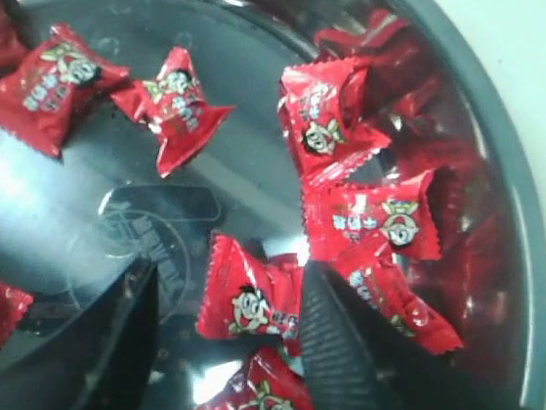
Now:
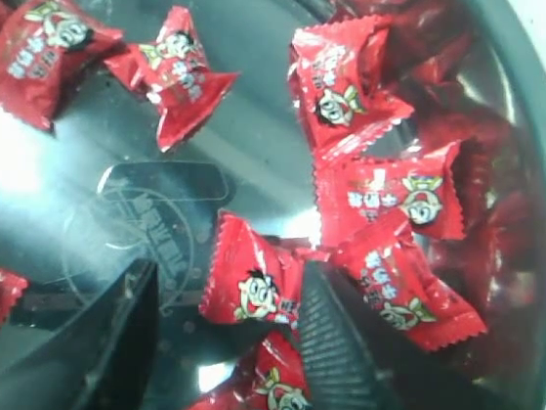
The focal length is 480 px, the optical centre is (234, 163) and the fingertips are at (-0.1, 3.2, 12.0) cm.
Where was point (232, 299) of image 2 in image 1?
[225, 316]
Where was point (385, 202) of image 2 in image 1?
[366, 224]
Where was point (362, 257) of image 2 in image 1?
[346, 276]
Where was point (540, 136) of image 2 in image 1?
[504, 167]
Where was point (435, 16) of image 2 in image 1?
[409, 57]
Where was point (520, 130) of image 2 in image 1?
[488, 161]
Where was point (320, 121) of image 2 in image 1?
[307, 150]
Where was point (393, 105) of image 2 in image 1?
[372, 136]
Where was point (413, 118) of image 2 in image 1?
[391, 148]
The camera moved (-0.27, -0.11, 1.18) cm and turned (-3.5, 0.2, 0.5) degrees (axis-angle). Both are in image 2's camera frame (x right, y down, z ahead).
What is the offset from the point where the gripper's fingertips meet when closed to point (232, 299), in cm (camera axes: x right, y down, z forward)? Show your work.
In image 1: (225, 316)
Lens distortion: small
With the camera's turn undone = (225, 316) rotated by (3.5, -0.2, -0.5) degrees = (225, 284)
Disparity in y = 284 − 299 = -15 px
Pixels from centre = 284 − 163 = 121 px
Depth = (focal length × move down − pixels from centre × move ahead) / disparity = (480 × (-0.11) − 121 × 1.18) / (-15) = (-52.8 − 142.78) / (-15) = -195.58 / (-15) = 13.0 cm
Right of the camera = (x − centre x) × depth / focal length = (232 − 234) × 13.0 / 480 = -0.1 cm
Down from the camera = (y − centre y) × depth / focal length = (299 − 163) × 13.0 / 480 = 3.7 cm
From the fingertips = (right, down, depth) − fingertips = (-0.1, 3.7, 13.0) − (-0.1, 3.2, 12.0) = (0.0, 0.5, 1.0) cm
If I closed now, would that point be between the fingertips? maybe
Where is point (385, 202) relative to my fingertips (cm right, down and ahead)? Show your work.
In image 1: (366, 224)
Lens distortion: small
With the camera's turn undone = (366, 224) rotated by (3.5, -0.2, -0.5) degrees = (364, 193)
Disparity in x = 364 − 385 = -21 px
Pixels from centre = 364 − 234 = 130 px
Depth = (focal length × move right − pixels from centre × move ahead) / disparity = (480 × (-0.27) − 130 × 1.18) / (-21) = (-129.6 − 153.4) / (-21) = -283 / (-21) = 13.5 cm
Right of the camera = (x − centre x) × depth / focal length = (385 − 234) × 13.5 / 480 = 4.2 cm
Down from the camera = (y − centre y) × depth / focal length = (202 − 163) × 13.5 / 480 = 1.1 cm
From the fingertips = (right, down, depth) − fingertips = (4.2, 1.1, 13.5) − (-0.1, 3.2, 12.0) = (4.3, -2.1, 1.5) cm
If I closed now, would that point be between the fingertips? no
